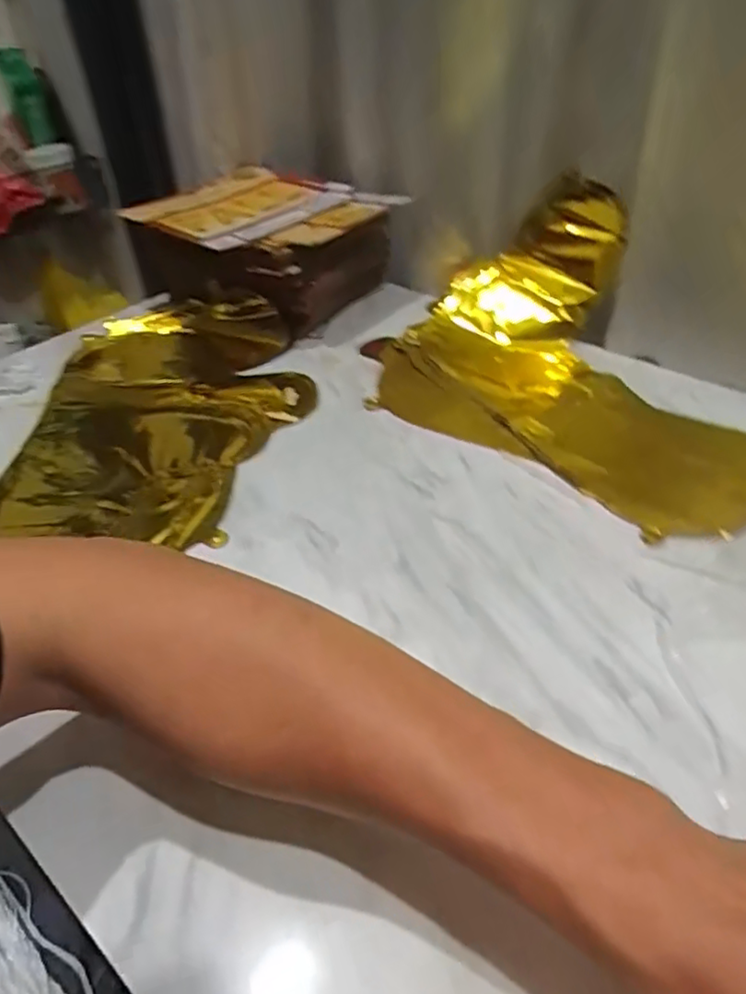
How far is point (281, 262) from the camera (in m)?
0.636
